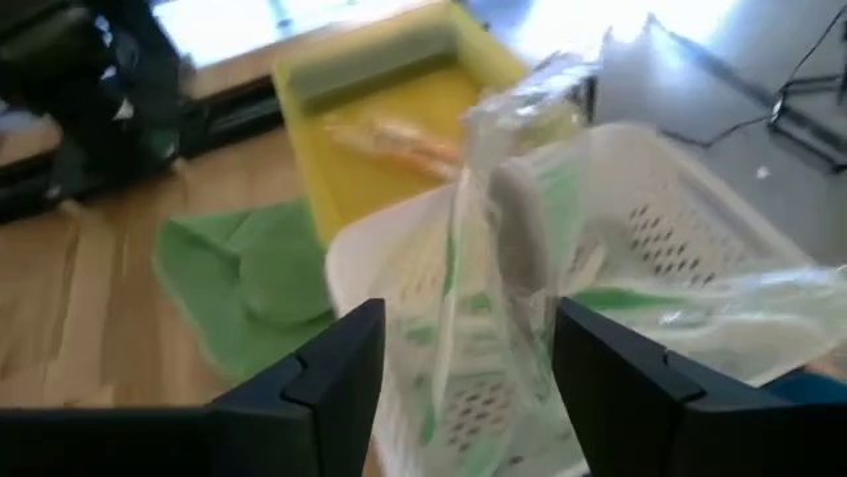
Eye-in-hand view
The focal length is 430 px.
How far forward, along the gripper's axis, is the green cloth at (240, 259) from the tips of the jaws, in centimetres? About 20.4 centimetres, forward only.
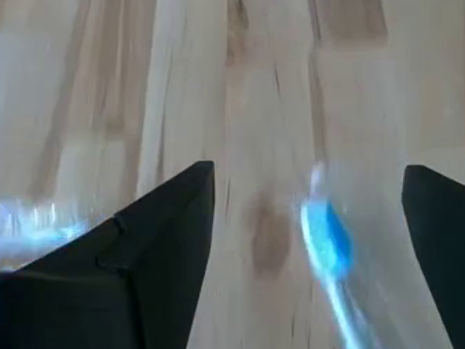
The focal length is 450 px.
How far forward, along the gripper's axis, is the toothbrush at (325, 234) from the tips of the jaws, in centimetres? About 6.9 centimetres, forward only.
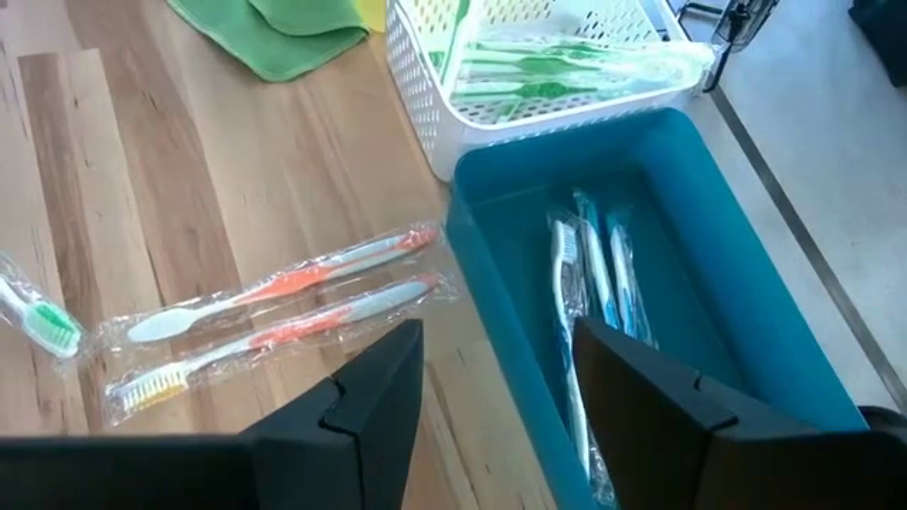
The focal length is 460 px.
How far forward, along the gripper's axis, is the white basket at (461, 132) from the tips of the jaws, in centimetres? About 17.0 centimetres, forward only.
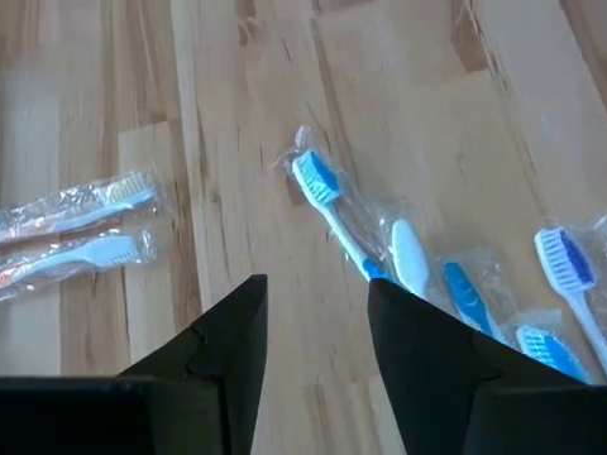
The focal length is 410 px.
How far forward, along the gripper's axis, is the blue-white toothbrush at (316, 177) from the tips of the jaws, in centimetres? About 10.7 centimetres, forward only.
